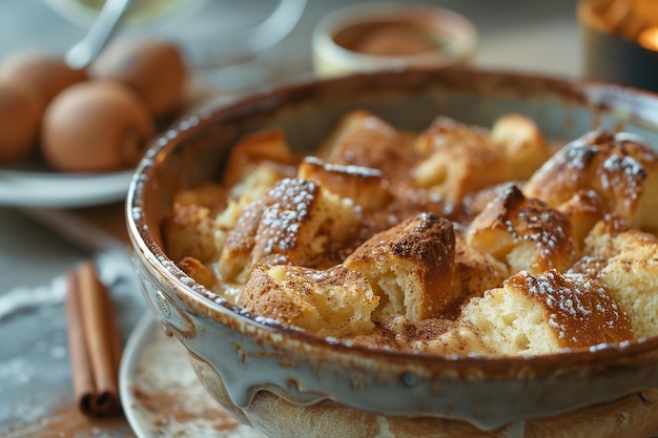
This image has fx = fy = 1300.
What distance is the cinnamon stick at x=93, y=343 from the camera at? Answer: 19 inches
how far between the baked bread cube at x=545, y=315 and the egg shell at x=96, y=128 Answer: 12 inches
camera to the egg shell at x=96, y=128 distance pls Answer: 24 inches
Which lies at the greater depth: the spot at x=222, y=55 or the spot at x=573, y=318? Answer: The spot at x=222, y=55
Report the depth value at the baked bread cube at x=545, y=315. Answer: 15 inches
